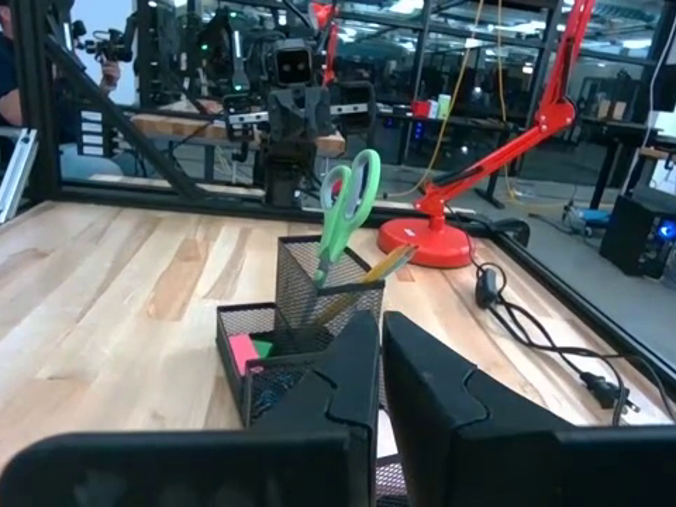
camera-to-spot at pixel (385, 466) distance - 0.30 metres.
depth to the spot at pixel (617, 49) - 4.01 metres.
the spot at pixel (379, 209) range from camera - 0.80 metres.
shallower of the spot at pixel (576, 152) and the spot at pixel (165, 306) - The spot at pixel (165, 306).
Distance (the spot at pixel (617, 49), the spot at pixel (433, 128)) - 1.76 metres.
